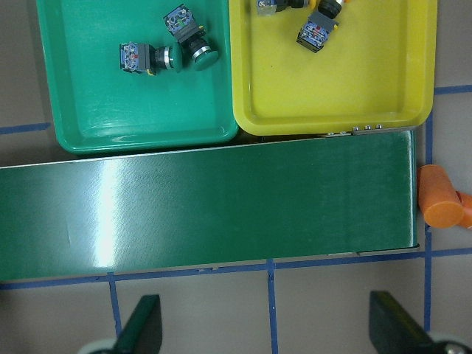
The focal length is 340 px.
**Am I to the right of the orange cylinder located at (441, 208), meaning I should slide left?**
No.

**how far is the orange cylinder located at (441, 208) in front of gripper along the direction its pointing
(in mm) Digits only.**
266

